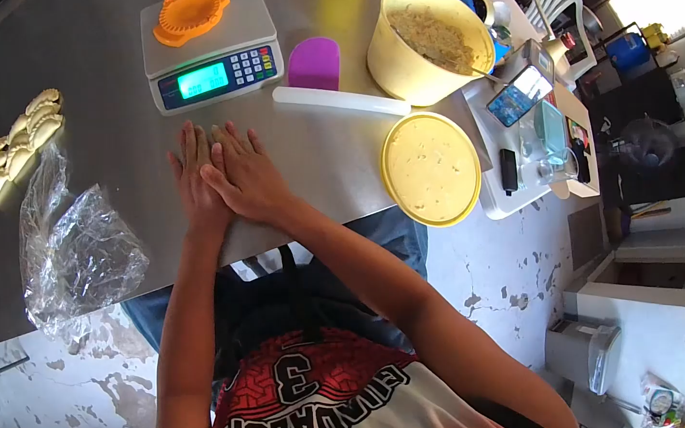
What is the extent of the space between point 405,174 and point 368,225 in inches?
4.61

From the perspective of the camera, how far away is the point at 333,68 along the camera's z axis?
46.1 cm

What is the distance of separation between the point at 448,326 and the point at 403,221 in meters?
0.233

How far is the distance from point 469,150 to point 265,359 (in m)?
0.501

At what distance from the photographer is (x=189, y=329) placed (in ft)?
1.032

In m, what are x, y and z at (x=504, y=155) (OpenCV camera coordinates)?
(0.373, -0.137, 0.596)

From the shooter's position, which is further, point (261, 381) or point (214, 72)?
point (214, 72)

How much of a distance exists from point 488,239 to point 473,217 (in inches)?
5.93

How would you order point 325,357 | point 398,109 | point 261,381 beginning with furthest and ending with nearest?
point 398,109, point 325,357, point 261,381

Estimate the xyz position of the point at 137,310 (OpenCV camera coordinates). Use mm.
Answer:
(-375, 176, 427)

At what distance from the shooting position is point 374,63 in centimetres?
44.7

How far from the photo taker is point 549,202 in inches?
65.57

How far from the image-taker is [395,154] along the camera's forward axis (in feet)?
1.555

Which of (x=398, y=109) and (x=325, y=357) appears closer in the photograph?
(x=325, y=357)

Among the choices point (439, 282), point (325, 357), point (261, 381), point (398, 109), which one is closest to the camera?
point (261, 381)

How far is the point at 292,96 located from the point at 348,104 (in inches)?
3.55

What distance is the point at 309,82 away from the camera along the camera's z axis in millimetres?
455

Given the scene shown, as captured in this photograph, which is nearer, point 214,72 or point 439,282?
point 214,72

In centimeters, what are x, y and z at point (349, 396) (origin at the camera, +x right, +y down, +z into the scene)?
(1.4, 22.3, 31.4)

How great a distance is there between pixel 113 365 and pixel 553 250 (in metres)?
2.719

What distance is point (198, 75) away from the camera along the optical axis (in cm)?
39.4

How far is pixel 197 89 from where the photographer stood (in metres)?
0.401

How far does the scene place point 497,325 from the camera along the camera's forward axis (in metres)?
1.463
